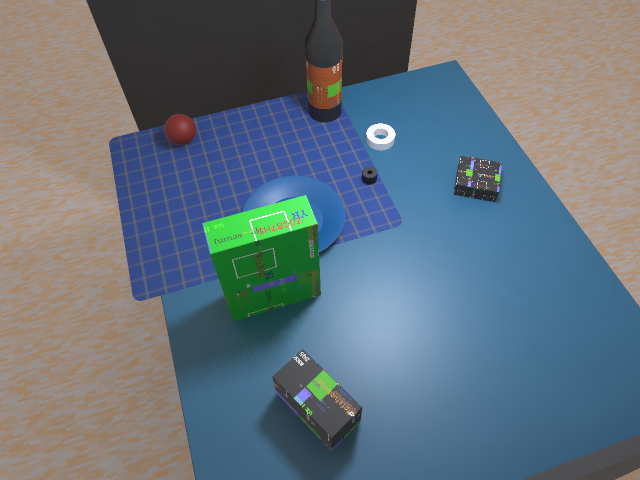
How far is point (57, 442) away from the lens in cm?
159.9

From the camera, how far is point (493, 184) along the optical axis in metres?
1.08

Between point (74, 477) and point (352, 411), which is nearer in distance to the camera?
point (352, 411)

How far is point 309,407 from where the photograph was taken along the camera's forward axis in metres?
0.80

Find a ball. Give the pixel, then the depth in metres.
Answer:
(180, 129), 1.154 metres

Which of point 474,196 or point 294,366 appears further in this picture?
point 474,196

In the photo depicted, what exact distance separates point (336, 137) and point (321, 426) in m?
0.65

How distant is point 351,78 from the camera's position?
5.362ft

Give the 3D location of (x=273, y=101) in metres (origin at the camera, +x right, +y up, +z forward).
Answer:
(-0.109, 0.324, 1.278)

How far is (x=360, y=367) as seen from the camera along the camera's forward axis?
2.982 feet

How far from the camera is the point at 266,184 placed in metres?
1.11

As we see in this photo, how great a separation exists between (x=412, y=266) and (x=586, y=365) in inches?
13.06

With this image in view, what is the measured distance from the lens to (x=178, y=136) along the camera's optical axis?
1.16 meters

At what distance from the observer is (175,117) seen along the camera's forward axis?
1.16 metres

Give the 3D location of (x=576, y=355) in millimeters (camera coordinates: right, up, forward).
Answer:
(429, -193, 912)

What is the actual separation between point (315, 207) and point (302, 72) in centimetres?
62.2

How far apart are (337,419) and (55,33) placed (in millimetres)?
2679

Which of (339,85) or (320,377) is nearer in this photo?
(320,377)
